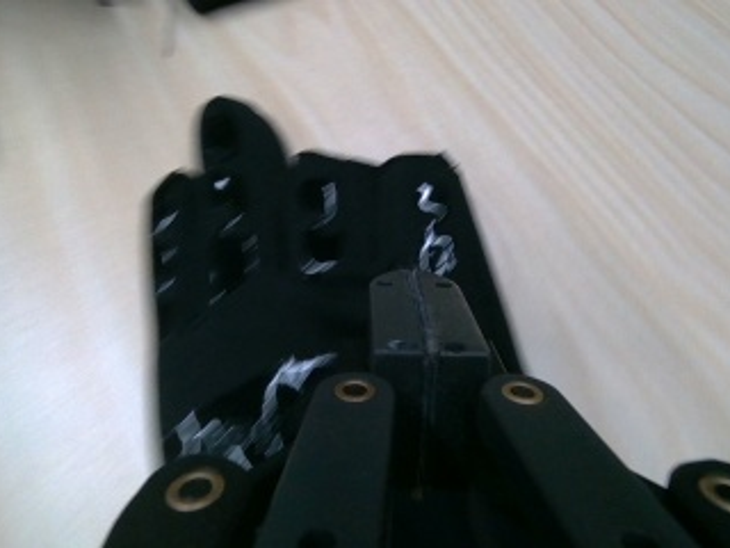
[INFO] the surface at (229, 220)-to-surface at (457, 140) depth gap: 30 millimeters
[INFO] closer to camera (the surface at (254, 220) vs the surface at (160, 131)): the surface at (254, 220)
[INFO] farther from viewpoint the surface at (30, 476) vs the surface at (67, 245): the surface at (67, 245)
[INFO] the surface at (694, 33) camera distance: 206 millimeters
[INFO] the surface at (457, 140) distance from the surface at (694, 33): 119 millimeters
[INFO] true distance the surface at (67, 245) to the surface at (160, 131): 52 millimeters
